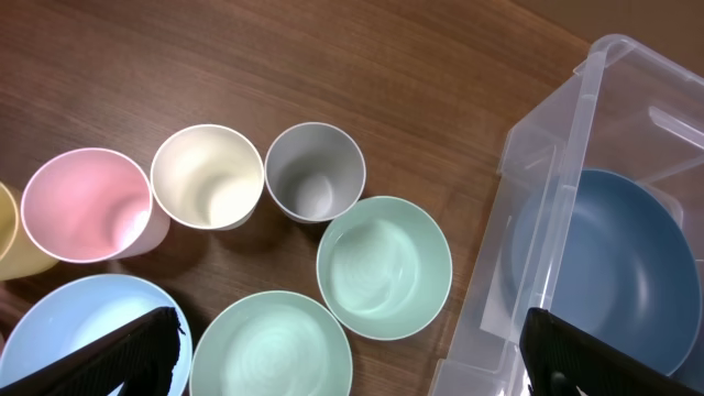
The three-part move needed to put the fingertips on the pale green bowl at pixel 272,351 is 0.069m to the left, 0.183m down and 0.149m forward.
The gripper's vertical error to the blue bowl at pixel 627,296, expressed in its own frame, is 0.182m down.
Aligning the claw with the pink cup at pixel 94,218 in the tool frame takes 0.209m to the left and 0.068m down.
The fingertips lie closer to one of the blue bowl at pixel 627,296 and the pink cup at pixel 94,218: the pink cup.
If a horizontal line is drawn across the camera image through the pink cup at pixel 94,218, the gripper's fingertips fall below it.
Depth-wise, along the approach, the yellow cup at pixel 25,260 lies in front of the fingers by 0.124m.
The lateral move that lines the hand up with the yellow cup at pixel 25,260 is 0.219m to the left.
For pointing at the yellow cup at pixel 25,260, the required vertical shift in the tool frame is down.
